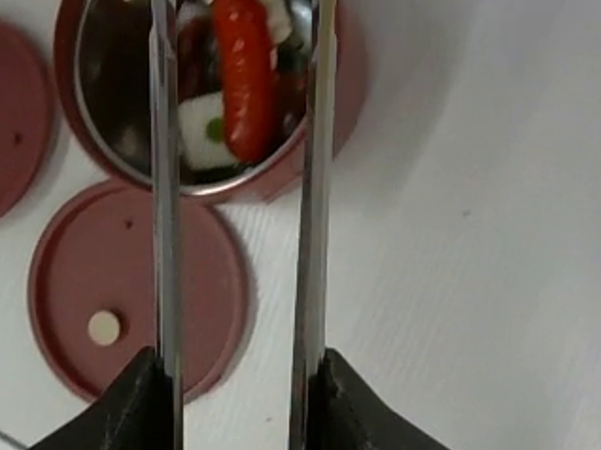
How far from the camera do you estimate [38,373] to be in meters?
0.468

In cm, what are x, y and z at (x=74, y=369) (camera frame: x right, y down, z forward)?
(-14.3, 9.1, 45.4)

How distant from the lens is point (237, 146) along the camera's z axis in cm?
38.3

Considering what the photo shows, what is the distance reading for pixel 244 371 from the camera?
43.0cm

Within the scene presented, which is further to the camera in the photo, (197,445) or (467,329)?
(197,445)

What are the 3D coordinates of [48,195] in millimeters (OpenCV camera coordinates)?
(-162, -19, 467)

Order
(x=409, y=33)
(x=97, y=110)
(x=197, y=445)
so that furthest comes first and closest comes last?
(x=197, y=445)
(x=409, y=33)
(x=97, y=110)

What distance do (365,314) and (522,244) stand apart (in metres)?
0.090

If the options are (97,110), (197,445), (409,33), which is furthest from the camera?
(197,445)

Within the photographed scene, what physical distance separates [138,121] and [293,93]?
0.083 m

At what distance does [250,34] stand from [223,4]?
2.2 cm

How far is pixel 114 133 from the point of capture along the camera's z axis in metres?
0.373

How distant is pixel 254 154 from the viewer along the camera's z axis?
1.264 ft

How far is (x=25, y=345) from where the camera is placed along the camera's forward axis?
0.471 m

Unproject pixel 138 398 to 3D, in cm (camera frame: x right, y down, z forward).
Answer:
(-2.5, 2.7, 11.2)

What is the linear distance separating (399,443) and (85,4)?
326 mm

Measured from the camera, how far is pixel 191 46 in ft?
1.332

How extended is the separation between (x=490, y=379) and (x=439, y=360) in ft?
0.091

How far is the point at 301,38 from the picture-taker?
39.4 cm

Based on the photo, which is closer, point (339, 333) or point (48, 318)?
point (339, 333)

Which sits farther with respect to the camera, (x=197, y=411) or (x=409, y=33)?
(x=197, y=411)

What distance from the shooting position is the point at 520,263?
391 mm

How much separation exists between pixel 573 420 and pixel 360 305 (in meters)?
0.124
